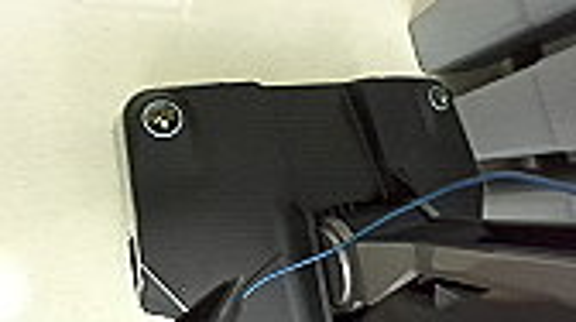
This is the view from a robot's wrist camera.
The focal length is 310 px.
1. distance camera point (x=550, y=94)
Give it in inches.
Roughly 28.1 in from the viewpoint.
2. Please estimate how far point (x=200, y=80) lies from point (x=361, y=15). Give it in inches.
22.2 in or so.
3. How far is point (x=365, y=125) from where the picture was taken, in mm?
Roughly 584 mm from the viewpoint.
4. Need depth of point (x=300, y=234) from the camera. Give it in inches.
Maybe 17.4 in.
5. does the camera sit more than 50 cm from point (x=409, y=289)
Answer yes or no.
no
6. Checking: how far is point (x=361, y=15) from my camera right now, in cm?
98.3 cm or so.
